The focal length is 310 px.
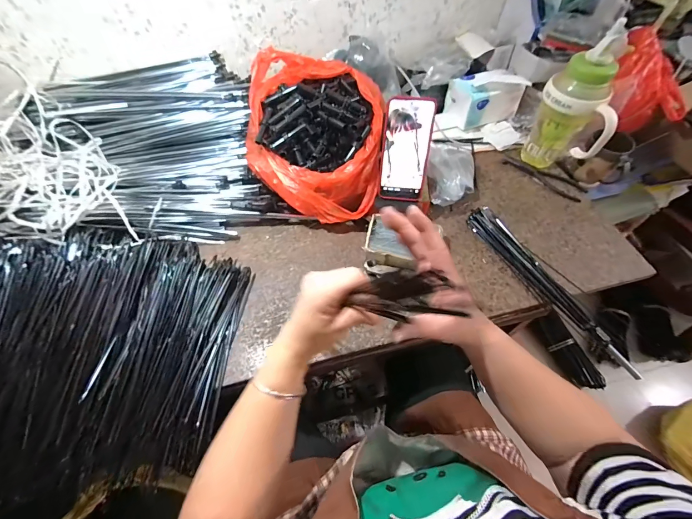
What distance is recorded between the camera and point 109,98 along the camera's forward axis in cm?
63.4

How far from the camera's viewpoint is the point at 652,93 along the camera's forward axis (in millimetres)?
699

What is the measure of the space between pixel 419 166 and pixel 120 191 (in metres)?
0.537

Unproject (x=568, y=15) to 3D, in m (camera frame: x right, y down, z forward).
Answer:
(0.506, -0.554, 0.708)

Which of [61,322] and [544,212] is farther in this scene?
[544,212]

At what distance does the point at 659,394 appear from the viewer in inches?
53.19

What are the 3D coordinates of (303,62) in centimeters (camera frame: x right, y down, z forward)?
(-7.8, -35.8, 56.9)

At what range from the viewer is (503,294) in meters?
0.533

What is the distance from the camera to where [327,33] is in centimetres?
70.9

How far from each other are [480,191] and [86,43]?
2.793ft

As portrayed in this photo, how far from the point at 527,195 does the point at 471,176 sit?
0.137m

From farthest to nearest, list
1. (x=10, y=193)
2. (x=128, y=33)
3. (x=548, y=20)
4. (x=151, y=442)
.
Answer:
(x=548, y=20)
(x=128, y=33)
(x=10, y=193)
(x=151, y=442)

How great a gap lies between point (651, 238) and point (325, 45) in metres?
1.371

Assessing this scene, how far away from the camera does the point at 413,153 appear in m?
0.529

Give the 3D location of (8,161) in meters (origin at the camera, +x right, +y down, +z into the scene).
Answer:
(-0.625, -0.182, 0.580)

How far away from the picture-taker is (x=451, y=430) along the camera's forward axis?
1.780ft

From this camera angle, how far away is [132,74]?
0.678 m

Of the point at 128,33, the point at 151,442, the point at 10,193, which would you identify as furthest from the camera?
the point at 128,33

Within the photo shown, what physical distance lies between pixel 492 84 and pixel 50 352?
911 mm

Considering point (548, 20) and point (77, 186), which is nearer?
point (77, 186)

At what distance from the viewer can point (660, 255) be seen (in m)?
1.206

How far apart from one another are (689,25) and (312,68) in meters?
1.051

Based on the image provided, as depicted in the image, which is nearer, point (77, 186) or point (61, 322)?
point (61, 322)
